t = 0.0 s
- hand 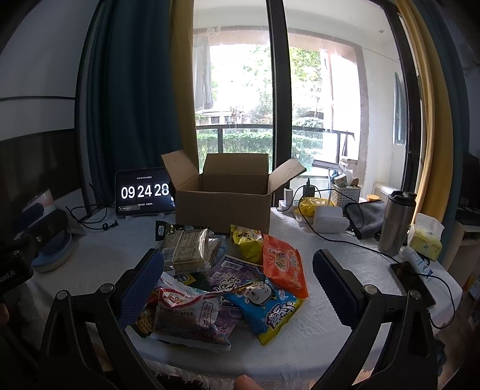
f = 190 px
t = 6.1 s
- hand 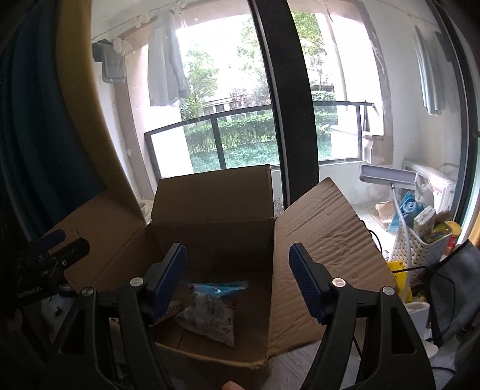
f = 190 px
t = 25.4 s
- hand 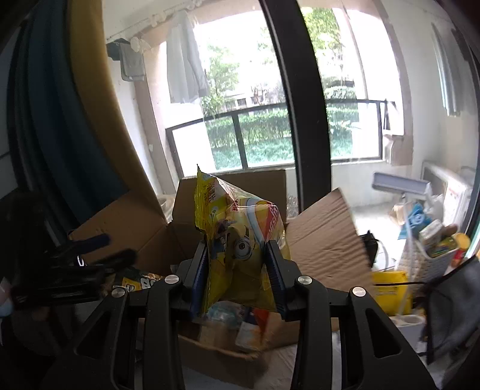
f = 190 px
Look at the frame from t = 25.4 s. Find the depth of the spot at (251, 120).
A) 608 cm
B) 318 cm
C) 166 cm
C
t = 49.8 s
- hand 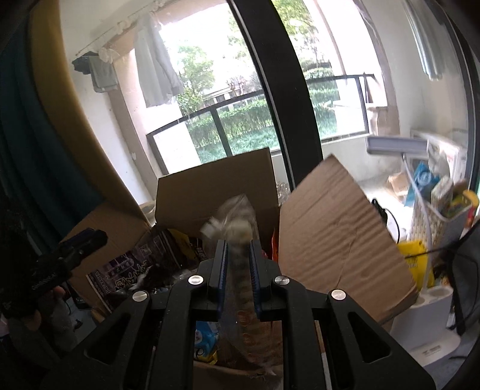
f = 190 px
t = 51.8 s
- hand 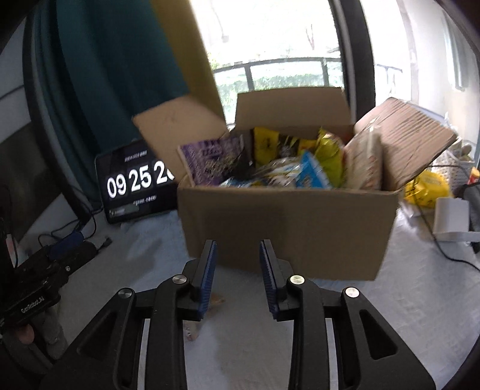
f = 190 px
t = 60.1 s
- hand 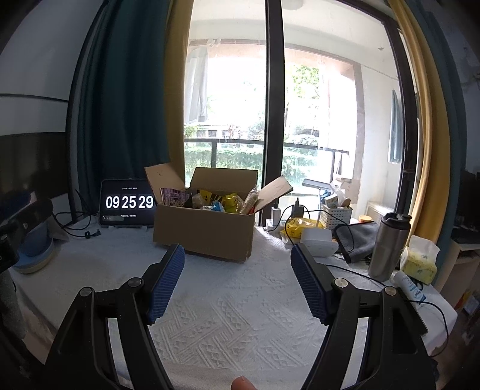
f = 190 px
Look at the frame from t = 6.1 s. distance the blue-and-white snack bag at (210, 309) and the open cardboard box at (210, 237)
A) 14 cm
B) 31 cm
A
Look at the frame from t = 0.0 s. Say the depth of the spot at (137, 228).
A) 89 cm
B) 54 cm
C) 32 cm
B
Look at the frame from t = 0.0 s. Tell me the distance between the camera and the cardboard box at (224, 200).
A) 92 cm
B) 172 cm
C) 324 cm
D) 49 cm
D
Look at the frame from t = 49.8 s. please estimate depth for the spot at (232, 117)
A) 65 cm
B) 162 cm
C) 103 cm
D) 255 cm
B
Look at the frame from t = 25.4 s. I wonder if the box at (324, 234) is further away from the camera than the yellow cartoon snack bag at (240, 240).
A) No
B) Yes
B
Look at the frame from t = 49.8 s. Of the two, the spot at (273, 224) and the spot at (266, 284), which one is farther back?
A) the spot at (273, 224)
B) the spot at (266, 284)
A
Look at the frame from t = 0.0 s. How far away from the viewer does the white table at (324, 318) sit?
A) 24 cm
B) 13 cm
A
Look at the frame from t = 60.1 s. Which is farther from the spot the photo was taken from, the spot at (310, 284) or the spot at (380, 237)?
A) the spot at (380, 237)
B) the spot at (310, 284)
A
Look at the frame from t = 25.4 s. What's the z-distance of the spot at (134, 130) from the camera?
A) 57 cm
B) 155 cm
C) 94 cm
B
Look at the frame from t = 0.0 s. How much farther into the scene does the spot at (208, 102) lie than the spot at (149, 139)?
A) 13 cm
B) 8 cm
A
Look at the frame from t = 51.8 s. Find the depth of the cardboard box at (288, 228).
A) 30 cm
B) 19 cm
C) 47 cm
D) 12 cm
B
